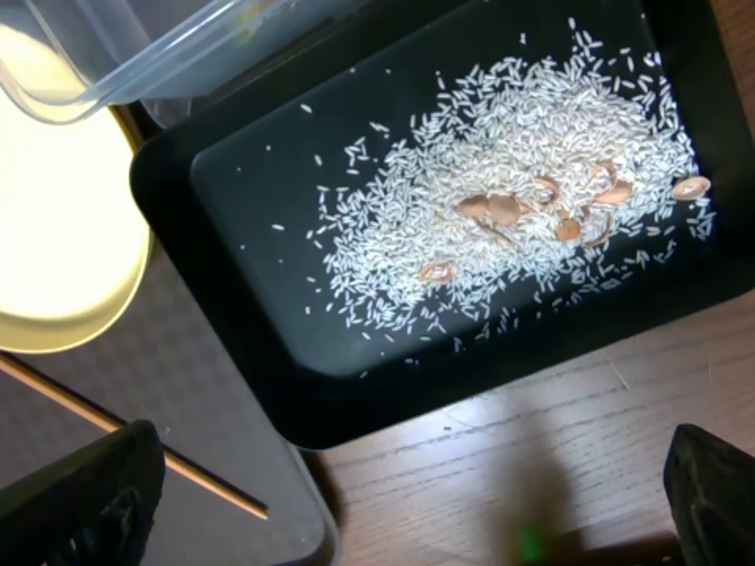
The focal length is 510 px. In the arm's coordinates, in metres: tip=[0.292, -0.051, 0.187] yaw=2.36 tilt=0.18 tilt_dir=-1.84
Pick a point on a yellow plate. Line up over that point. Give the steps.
Yellow plate: at (29, 233)
Spot straight below the gripper: (441, 250)
Gap right in the image ≈ -0.249 m
Gap up in the image ≈ 0.005 m
Image right, in the arm's axes = (cos(yaw), sin(yaw)) = (cos(2.36), sin(2.36)) = (-0.710, 0.704)
Image up, in the arm's axes = (-sin(yaw), cos(yaw)) = (-0.704, -0.710)
Move = gap right * image right + gap up * image up = -0.249 * (-0.710, 0.704) + 0.005 * (-0.704, -0.710) = (0.173, -0.179) m
Target = tip + move = (0.292, -0.051) + (0.173, -0.179) = (0.465, -0.230) m
Distance to move = sqrt(0.173^2 + (-0.179)^2) = 0.249 m
Lined up before the move (within 0.02 m)? 0.249 >= 0.02, so no
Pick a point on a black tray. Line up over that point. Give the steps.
Black tray: at (217, 187)
Spot straight below the gripper: (441, 250)
Gap right in the image ≈ -0.126 m
Gap up in the image ≈ 0.033 m
Image right, in the arm's axes = (cos(yaw), sin(yaw)) = (cos(2.36), sin(2.36)) = (-0.710, 0.704)
Image up, in the arm's axes = (-sin(yaw), cos(yaw)) = (-0.704, -0.710)
Move = gap right * image right + gap up * image up = -0.126 * (-0.710, 0.704) + 0.033 * (-0.704, -0.710) = (0.066, -0.112) m
Target = tip + move = (0.292, -0.051) + (0.066, -0.112) = (0.358, -0.163) m
Distance to move = sqrt(0.066^2 + (-0.112)^2) = 0.130 m
Lined up before the move (within 0.02 m)? 0.130 >= 0.02, so no
